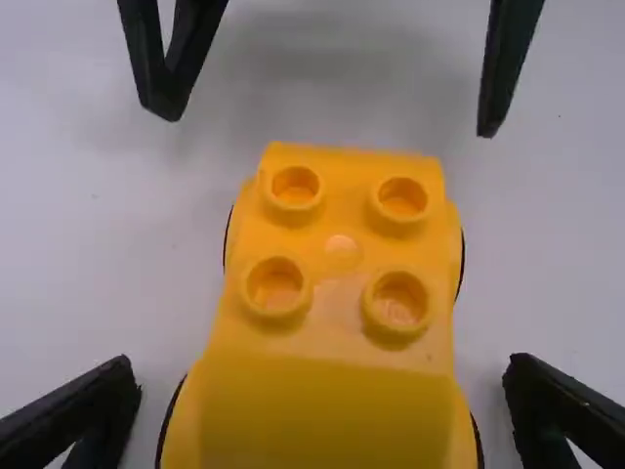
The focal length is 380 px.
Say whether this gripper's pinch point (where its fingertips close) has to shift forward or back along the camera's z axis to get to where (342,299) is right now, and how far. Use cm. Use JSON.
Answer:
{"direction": "back", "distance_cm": 2.5}

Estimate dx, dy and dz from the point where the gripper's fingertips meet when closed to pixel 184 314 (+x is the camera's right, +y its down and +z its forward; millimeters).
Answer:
(-40, -12, 16)

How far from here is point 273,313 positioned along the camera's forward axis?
0.065 m

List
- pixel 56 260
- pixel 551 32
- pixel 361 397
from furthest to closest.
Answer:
1. pixel 551 32
2. pixel 56 260
3. pixel 361 397

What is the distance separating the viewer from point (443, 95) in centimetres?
16.1

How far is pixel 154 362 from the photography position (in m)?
0.104

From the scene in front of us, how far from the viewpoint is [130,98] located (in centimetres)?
15.8

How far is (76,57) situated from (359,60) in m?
0.129

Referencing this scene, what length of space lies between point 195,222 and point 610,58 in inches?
7.86

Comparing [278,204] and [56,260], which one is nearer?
[278,204]

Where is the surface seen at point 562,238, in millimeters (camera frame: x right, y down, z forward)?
(80, 0, 126)

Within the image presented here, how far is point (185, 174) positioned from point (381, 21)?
0.127 metres

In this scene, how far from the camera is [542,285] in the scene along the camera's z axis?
117mm

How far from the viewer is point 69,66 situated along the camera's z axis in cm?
16.7

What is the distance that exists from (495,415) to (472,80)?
0.445 ft

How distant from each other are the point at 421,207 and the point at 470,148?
0.081 m

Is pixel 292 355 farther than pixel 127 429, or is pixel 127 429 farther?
pixel 127 429

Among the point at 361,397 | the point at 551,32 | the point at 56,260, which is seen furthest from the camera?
the point at 551,32

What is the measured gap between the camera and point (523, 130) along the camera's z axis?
0.495ft

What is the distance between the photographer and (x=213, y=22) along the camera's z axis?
13.6 centimetres

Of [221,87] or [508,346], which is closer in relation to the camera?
[508,346]

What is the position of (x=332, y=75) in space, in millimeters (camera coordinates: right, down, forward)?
(5, -71, 166)

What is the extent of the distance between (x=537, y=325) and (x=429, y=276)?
6.1cm

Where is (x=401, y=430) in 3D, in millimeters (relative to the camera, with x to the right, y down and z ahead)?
(13, 31, 61)

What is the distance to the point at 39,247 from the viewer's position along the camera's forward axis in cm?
12.1

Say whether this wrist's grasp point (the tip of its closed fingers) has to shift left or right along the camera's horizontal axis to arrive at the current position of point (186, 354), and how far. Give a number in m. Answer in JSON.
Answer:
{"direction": "left", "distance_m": 0.038}

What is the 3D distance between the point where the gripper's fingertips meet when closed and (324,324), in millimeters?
34
